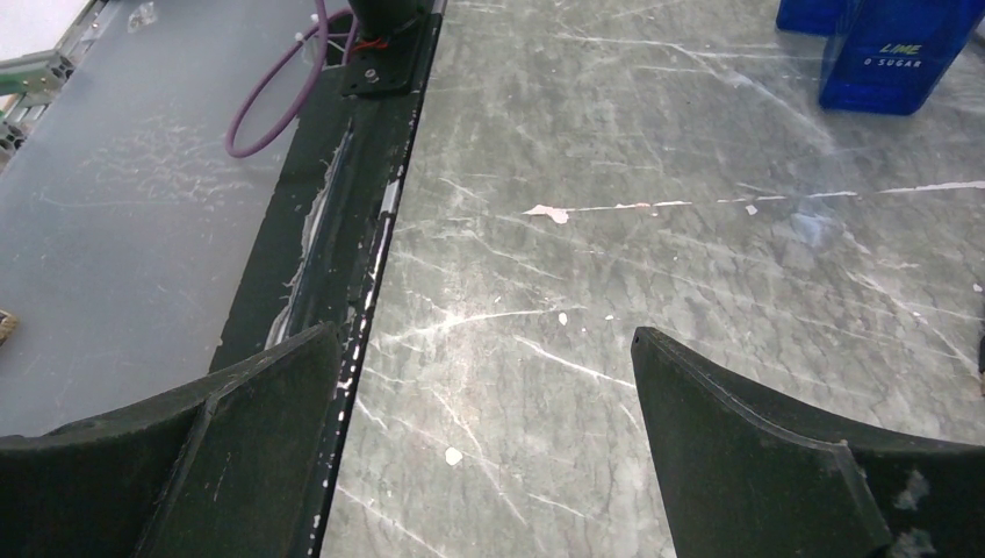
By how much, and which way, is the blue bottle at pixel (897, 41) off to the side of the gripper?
9.5 inches right
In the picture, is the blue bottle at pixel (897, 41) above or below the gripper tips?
above
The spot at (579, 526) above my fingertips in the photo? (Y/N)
N
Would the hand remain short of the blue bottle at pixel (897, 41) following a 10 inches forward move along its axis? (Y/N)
N
